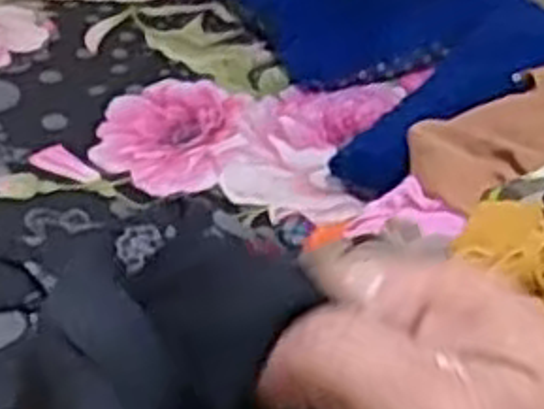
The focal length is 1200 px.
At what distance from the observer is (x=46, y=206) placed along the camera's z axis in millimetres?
1238

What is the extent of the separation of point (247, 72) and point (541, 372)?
1.303 meters

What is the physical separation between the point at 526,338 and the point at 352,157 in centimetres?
106.0

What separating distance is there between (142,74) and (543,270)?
2.514 feet

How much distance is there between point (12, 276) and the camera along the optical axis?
3.692 ft

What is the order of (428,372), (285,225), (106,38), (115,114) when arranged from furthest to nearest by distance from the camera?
1. (106,38)
2. (115,114)
3. (285,225)
4. (428,372)

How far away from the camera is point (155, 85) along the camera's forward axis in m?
1.461

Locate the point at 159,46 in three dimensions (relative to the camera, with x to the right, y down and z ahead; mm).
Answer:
(-147, -205, 1551)

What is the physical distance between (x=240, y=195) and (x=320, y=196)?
87 millimetres

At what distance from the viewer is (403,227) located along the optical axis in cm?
100.7

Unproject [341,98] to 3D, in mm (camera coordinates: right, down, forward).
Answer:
(85, -130, 1479)

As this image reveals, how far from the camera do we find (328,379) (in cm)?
23.3

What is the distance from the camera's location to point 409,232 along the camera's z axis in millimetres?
999

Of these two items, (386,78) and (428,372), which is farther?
(386,78)

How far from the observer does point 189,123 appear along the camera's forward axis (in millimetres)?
1396

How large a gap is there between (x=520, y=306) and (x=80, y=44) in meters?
1.330

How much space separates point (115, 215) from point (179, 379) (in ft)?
3.258

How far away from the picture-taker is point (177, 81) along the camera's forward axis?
4.819 feet

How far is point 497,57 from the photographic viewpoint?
1462 millimetres

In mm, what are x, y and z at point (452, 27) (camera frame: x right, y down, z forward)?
(237, -232, 1581)

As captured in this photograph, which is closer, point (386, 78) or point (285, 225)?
point (285, 225)

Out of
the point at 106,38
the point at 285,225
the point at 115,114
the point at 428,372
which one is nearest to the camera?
the point at 428,372
